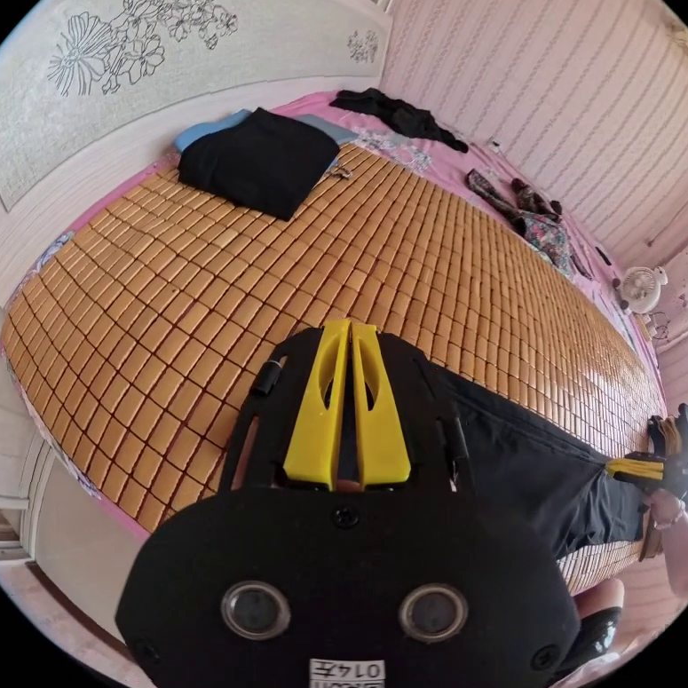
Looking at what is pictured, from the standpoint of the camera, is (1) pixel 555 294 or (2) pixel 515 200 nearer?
(1) pixel 555 294

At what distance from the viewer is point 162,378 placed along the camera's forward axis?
10.81 inches

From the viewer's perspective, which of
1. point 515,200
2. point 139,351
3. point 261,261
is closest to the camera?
point 139,351

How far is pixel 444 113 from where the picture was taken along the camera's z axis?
4.343ft

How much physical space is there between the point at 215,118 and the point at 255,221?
1.597 ft

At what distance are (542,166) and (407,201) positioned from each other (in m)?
1.916

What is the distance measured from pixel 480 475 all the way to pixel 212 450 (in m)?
0.375

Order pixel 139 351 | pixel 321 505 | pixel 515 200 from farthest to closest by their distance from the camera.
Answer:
pixel 515 200, pixel 139 351, pixel 321 505

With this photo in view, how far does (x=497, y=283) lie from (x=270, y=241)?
0.532 metres

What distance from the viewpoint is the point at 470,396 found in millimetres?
370

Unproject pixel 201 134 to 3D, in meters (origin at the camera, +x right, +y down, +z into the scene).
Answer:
(-0.344, -0.473, 0.394)

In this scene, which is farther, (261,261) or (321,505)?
(261,261)

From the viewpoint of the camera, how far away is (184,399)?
0.276 meters

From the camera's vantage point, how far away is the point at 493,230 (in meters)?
0.669

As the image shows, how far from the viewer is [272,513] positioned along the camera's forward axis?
5.0cm

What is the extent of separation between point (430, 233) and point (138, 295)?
0.623 m

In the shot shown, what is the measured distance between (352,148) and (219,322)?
0.729 meters

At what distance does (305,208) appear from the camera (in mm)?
472

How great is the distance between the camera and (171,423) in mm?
259

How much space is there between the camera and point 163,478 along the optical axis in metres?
0.231

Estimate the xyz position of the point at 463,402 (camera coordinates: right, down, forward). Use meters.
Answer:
(0.186, 0.095, 0.359)

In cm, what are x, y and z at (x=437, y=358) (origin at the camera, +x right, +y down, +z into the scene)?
(15.4, 2.5, 39.7)

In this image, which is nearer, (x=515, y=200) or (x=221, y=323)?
(x=221, y=323)
